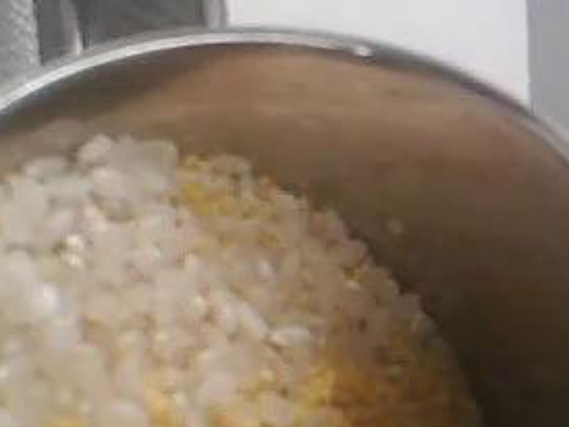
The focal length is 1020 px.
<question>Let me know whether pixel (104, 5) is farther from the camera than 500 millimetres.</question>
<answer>no</answer>
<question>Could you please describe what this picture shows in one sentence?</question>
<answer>The picture is a slightly blurry close-up of a shiny, round metal container holding a mix of whitish grains and small yellow bits.</answer>
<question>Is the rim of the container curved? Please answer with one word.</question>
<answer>Yes</answer>
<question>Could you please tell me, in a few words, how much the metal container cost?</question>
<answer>Sorry, the photo can't show that.</answer>
